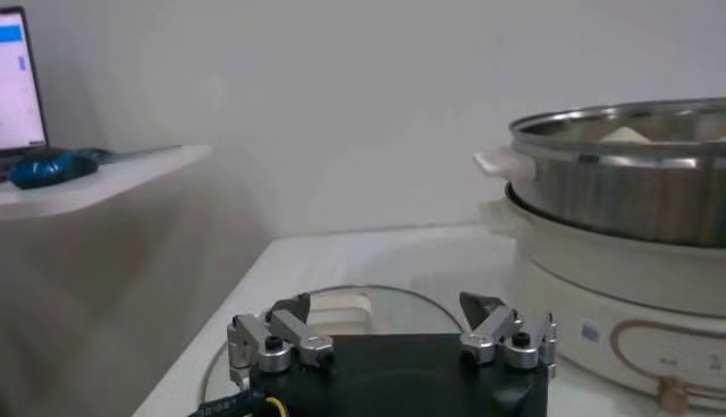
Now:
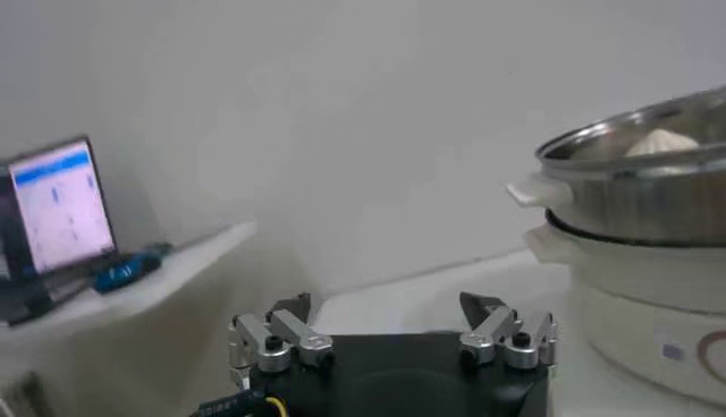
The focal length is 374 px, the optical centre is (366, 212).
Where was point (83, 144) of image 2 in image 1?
[17, 18]
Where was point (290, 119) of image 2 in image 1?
[266, 42]
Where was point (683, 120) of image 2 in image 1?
[651, 125]
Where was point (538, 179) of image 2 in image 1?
[506, 152]
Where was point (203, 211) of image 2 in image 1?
[155, 124]
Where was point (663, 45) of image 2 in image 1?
[650, 48]
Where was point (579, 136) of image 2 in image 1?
[554, 119]
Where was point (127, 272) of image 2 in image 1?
[53, 169]
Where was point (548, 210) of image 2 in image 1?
[508, 184]
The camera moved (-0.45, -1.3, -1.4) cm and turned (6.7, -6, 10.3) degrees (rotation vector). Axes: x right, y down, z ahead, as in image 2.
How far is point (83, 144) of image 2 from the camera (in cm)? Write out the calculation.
In image 1: (17, 18)
Lens distortion: small
With the camera's turn undone = (17, 18) rotated by (-6.7, 6, -10.3) degrees = (75, 137)
Disparity in x = 75 − 83 = -8 px, too small to triangulate
Depth by eye ≈ 69.5 cm
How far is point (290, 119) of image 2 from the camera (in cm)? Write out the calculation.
In image 1: (266, 42)
Lens distortion: small
With the camera's turn undone = (266, 42) rotated by (-6.7, 6, -10.3) degrees = (287, 111)
Disparity in y = 111 − 119 = -8 px, too small to triangulate
Depth by eye ≈ 71.6 cm
